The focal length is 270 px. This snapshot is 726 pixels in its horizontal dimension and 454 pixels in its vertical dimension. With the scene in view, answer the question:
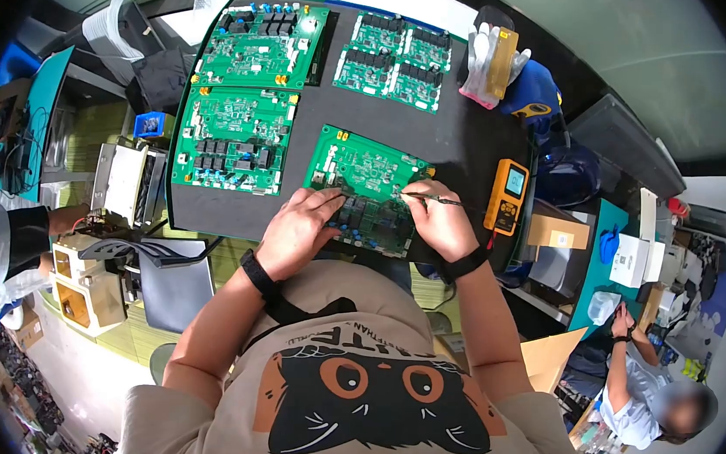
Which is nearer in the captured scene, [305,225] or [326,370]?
[326,370]

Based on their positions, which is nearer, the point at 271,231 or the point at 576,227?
the point at 271,231

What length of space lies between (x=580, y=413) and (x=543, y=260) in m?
1.641

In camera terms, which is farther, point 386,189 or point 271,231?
point 386,189

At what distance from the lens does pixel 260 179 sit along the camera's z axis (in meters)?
0.402

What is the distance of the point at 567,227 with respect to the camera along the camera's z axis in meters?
0.632

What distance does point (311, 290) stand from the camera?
346mm

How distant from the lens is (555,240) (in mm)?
623

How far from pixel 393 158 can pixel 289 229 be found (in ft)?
0.700

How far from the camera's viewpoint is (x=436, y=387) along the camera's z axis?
0.192 metres

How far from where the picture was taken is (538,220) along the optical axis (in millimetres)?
594

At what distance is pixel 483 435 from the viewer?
0.153 metres

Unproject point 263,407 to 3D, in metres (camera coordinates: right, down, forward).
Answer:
(-0.074, 0.131, 0.153)

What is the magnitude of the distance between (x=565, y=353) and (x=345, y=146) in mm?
901

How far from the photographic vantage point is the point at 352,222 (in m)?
0.427

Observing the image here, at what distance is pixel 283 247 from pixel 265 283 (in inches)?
2.01

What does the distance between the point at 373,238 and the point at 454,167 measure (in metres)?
0.200

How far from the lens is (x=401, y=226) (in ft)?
1.474

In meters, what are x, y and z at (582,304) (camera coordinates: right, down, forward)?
(0.837, 0.284, 0.729)

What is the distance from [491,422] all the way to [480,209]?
1.296ft

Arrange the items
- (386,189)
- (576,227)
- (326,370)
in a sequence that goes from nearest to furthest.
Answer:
(326,370), (386,189), (576,227)

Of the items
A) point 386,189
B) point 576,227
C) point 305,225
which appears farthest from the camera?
point 576,227

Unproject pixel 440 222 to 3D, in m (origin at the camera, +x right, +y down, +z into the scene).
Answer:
(0.100, -0.007, 0.335)
